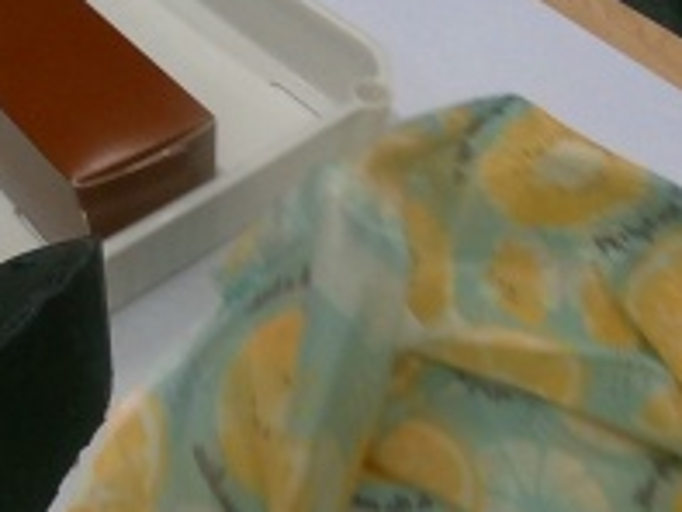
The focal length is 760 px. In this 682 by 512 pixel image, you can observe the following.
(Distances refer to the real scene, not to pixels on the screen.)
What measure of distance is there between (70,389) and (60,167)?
0.134 meters

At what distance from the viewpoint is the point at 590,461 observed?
8.84 inches

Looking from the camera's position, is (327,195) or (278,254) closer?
(327,195)

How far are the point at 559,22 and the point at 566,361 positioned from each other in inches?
9.24

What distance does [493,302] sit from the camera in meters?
0.230

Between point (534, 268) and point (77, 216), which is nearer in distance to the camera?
point (77, 216)

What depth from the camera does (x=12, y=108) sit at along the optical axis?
0.700ft

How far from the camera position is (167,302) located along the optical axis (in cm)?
24.7

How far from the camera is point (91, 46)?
0.234 metres

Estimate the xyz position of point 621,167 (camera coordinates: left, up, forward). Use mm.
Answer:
(-78, 25, 209)

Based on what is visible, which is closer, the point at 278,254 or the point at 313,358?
the point at 313,358

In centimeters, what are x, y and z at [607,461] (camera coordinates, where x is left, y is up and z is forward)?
(-8.0, -6.1, 22.5)

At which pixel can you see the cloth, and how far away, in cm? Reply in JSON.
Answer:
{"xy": [507, 403], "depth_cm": 23.2}

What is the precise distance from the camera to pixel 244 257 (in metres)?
0.199

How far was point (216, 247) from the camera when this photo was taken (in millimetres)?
257

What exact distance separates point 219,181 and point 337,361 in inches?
4.06

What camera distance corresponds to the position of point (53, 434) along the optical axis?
0.259 feet

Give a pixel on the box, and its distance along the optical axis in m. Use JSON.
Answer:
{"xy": [1, 22], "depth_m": 0.236}

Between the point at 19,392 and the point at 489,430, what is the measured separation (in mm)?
177
